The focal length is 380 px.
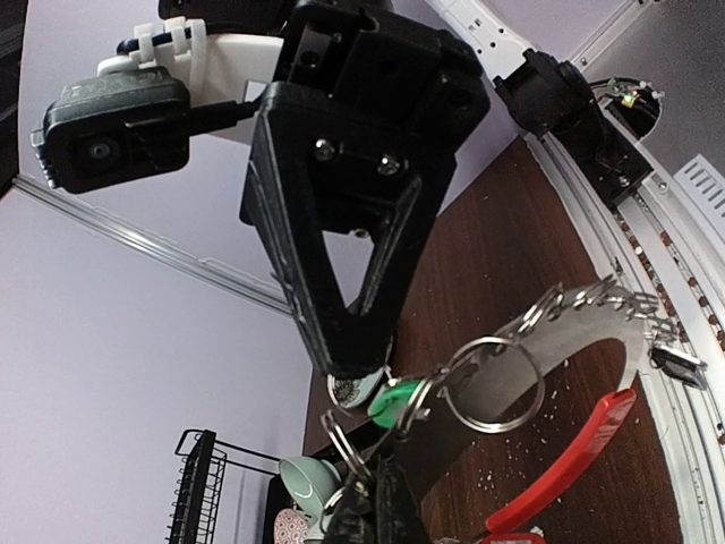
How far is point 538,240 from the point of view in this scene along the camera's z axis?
1.447 feet

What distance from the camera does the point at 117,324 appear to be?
0.699 metres

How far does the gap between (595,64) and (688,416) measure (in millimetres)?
489

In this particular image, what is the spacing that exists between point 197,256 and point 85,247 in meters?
0.294

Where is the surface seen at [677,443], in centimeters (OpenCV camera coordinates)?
(23.2, 12.2, 20.9)

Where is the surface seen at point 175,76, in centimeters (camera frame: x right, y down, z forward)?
(-6.8, -7.1, 10.5)

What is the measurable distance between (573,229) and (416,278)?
321 mm

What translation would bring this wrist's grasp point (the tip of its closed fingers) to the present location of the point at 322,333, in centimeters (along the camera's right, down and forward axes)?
(-1.4, -4.0, 0.1)

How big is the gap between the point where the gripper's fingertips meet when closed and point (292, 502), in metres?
0.724

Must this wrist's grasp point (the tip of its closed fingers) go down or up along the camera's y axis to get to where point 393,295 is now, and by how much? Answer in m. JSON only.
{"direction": "up", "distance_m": 0.049}

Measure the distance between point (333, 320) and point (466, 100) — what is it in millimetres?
77

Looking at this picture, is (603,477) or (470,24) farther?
(470,24)

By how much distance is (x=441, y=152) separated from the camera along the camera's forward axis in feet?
0.395

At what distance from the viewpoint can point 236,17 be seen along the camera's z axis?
13.5 cm

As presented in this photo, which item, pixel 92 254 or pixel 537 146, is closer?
pixel 537 146

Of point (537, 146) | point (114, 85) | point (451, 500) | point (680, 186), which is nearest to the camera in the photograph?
point (114, 85)

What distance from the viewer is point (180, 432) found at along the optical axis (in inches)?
26.00

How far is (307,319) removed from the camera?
9.9cm

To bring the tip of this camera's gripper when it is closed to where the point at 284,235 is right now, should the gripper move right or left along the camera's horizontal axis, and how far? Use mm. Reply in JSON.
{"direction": "left", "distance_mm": 25}

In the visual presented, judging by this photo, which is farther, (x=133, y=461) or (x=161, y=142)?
(x=133, y=461)

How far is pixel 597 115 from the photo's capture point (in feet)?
1.127

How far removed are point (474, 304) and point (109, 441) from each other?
2.286 ft

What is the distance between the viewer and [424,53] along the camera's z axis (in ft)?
0.317

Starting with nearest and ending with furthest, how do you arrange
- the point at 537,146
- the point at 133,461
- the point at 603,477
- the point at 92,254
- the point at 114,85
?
the point at 114,85
the point at 603,477
the point at 537,146
the point at 133,461
the point at 92,254

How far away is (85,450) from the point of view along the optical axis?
20.60 inches

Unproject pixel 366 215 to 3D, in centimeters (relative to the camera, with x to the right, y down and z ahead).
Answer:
(-0.3, -2.3, 13.2)

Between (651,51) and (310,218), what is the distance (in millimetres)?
535
